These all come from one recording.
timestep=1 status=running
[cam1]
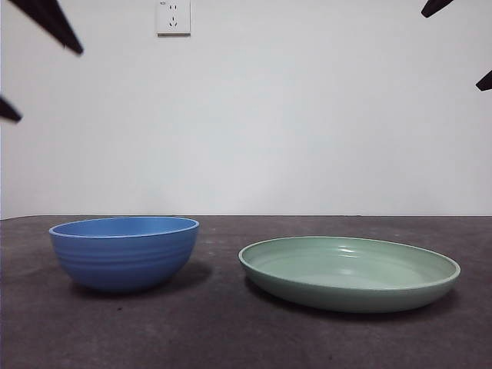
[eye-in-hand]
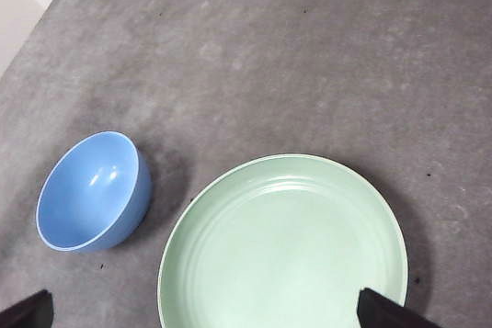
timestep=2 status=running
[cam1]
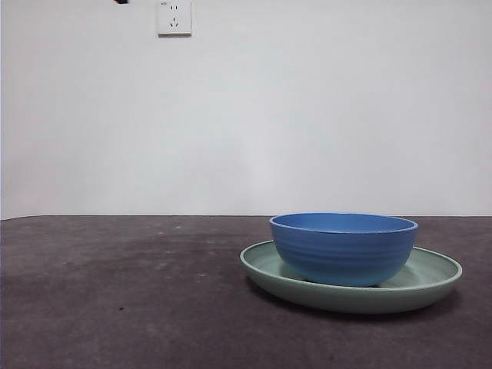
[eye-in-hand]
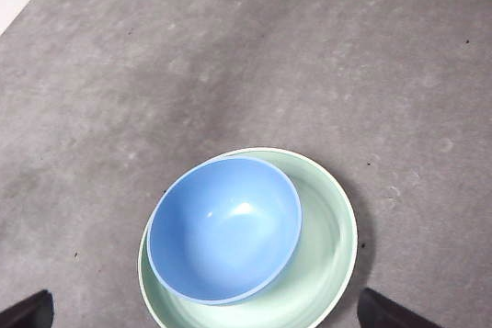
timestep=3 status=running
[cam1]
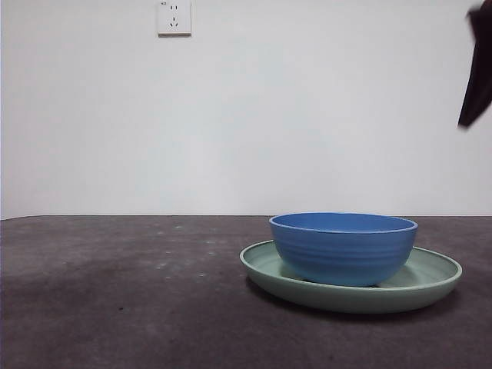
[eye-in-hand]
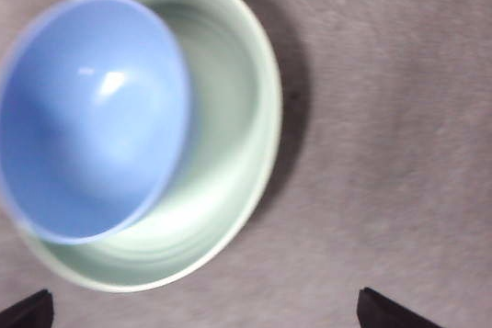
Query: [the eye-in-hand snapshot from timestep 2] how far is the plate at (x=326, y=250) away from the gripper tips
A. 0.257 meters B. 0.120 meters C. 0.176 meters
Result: A
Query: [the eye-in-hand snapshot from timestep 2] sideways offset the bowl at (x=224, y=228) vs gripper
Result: 0.019 meters to the right
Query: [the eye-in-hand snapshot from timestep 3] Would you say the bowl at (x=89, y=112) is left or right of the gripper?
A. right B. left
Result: B
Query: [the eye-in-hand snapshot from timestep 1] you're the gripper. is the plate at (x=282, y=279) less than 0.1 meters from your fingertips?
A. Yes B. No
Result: B
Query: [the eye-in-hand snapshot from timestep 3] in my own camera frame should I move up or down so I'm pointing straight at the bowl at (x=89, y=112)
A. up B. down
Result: A
